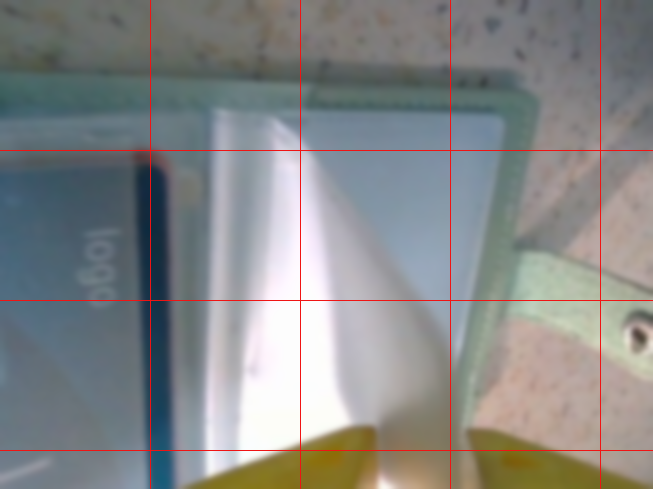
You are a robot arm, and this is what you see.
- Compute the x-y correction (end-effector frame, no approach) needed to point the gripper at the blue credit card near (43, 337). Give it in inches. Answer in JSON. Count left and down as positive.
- {"left_in": 2.0, "down_in": -1.1}
